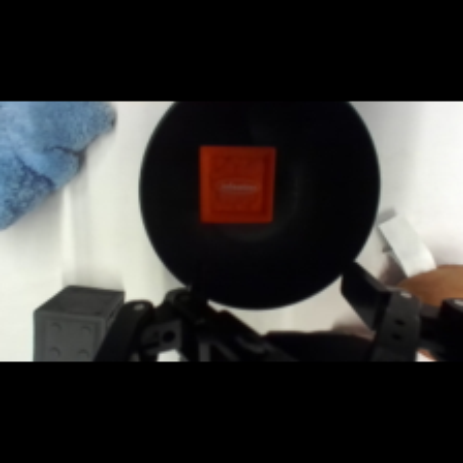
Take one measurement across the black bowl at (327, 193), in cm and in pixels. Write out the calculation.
Actual size ≈ 18.0 cm
Edge pixels: (141, 205), (377, 205)
Size in the image = 377 - 141 = 236 px
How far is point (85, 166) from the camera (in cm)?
22.9
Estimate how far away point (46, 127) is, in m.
0.18
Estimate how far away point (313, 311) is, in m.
0.27
